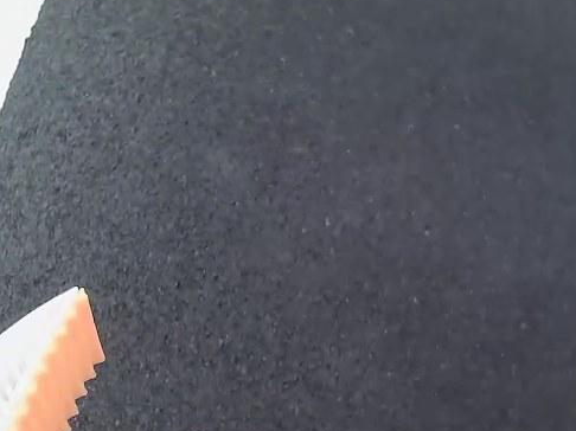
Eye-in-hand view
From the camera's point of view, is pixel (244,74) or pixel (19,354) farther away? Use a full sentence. In this photo, of pixel (19,354) and pixel (244,74), the more distant one is pixel (244,74).
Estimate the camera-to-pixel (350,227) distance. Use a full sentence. The z-distance from the camera to pixel (350,227) is 26.9 centimeters.
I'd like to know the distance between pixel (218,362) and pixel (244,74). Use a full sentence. Measured point to point, pixel (218,362) and pixel (244,74) are 14.2 centimeters apart.
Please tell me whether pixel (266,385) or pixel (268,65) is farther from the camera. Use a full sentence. Between pixel (266,385) and pixel (268,65), the greater distance from the camera belongs to pixel (268,65).
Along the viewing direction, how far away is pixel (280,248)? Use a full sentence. From the lens, pixel (280,248) is about 26.5 centimeters away.
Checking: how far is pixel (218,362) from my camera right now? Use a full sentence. The depth of pixel (218,362) is 24.2 centimeters.
